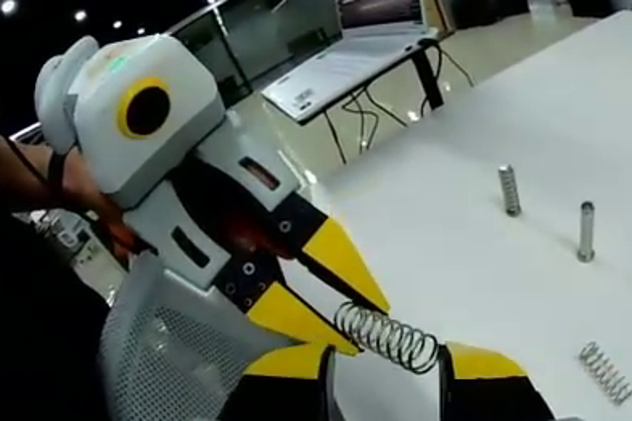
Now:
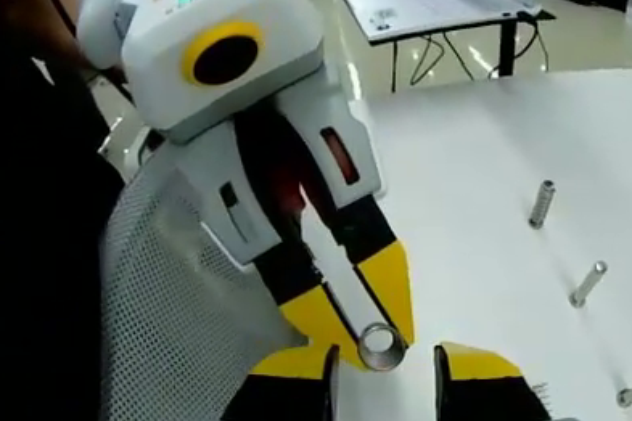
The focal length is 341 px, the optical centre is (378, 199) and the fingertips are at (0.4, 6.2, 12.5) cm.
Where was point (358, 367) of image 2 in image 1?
[351, 354]
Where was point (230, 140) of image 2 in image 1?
[171, 194]
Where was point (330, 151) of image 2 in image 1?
[251, 173]
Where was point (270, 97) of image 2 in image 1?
[193, 150]
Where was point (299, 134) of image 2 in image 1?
[223, 170]
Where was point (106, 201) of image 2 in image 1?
[97, 322]
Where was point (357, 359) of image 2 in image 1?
[350, 347]
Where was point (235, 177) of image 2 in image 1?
[181, 221]
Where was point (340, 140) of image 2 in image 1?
[257, 164]
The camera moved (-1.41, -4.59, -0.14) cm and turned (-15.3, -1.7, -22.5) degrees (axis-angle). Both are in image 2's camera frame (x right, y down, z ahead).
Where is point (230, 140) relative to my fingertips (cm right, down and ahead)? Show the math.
Match in image 1: (171, 194)
Lens distortion: noticeable, but triangulation still works here
With the camera's turn undone = (171, 194) rotated by (15.3, 1.7, 22.5) degrees = (207, 20)
Disparity in y = 20 − 140 = -120 px
Pixels from centre = 20 − 199 = -179 px
Depth = (focal length × move down − pixels from centre × move ahead) ÷ disparity = (341 × (-4.59) − (-179) × (-0.14)) ÷ (-120) = (-1565.19 − 25.06) ÷ (-120) = -1590.25 ÷ (-120) = 13.3 cm
Right of the camera ≈ -6.2 cm
Down from the camera ≈ -2.5 cm
From the fingertips = (right, down, depth) − fingertips = (-6.2, -2.5, 13.3) − (0.4, 6.2, 12.5) = (-6.6, -8.7, 0.8) cm
If I closed now, would that point be between the fingertips? no
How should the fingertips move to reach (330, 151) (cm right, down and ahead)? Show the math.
Match in image 1: (251, 173)
Lens distortion: small
With the camera's turn undone = (251, 173) rotated by (15.3, 1.7, 22.5) degrees = (292, 31)
Disparity in y = 31 − 151 = -120 px
Pixels from centre = 31 − 199 = -168 px
Depth = (focal length × move down − pixels from centre × move ahead) ÷ disparity = (341 × (-4.59) − (-168) × (-0.14)) ÷ (-120) = (-1565.19 − 23.52) ÷ (-120) = -1588.71 ÷ (-120) = 13.2 cm
Right of the camera = (x − centre x) × depth ÷ focal length = (330 − 378) × 13.2 ÷ 341 = -1.9 cm
Down from the camera = (y − centre y) × depth ÷ focal length = (151 − 199) × 13.2 ÷ 341 = -1.9 cm
From the fingertips = (right, down, depth) − fingertips = (-1.9, -1.9, 13.2) − (0.4, 6.2, 12.5) = (-2.3, -8.1, 0.7) cm
If I closed now, would that point be between the fingertips? no
